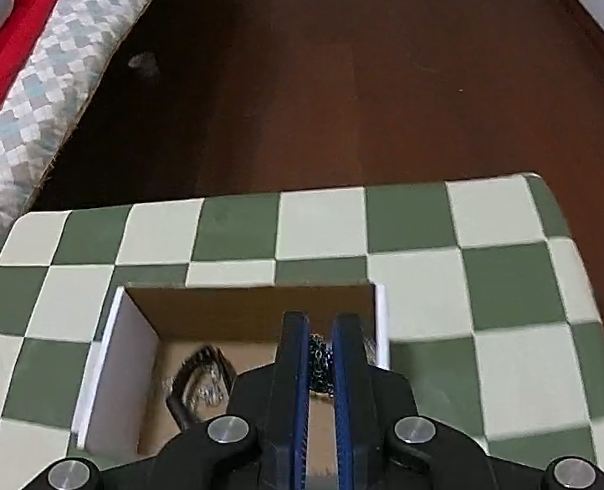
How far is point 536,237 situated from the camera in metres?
0.410

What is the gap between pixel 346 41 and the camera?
1.476 metres

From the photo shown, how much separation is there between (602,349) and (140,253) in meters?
0.402

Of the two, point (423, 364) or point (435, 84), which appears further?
point (435, 84)

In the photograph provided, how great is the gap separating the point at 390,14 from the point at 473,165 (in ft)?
2.442

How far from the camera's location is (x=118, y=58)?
163.1cm

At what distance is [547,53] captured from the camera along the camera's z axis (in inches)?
52.08

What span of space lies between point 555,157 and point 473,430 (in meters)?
0.939

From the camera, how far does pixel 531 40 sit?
137.1cm

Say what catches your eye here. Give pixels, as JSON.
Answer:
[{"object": "dark chain", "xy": [321, 358]}]

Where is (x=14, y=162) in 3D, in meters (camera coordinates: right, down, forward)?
(-0.383, -0.101, 0.604)

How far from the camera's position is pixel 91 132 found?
137.3 centimetres

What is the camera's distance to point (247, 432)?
7.7 centimetres

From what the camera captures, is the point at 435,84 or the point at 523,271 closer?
the point at 523,271

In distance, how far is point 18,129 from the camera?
0.635 m

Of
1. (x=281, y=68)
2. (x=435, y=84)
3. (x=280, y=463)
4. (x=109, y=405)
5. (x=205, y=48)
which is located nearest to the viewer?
(x=280, y=463)

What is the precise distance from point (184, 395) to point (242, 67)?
127.1 cm

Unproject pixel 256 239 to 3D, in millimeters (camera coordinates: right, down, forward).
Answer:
(-40, -5, 456)
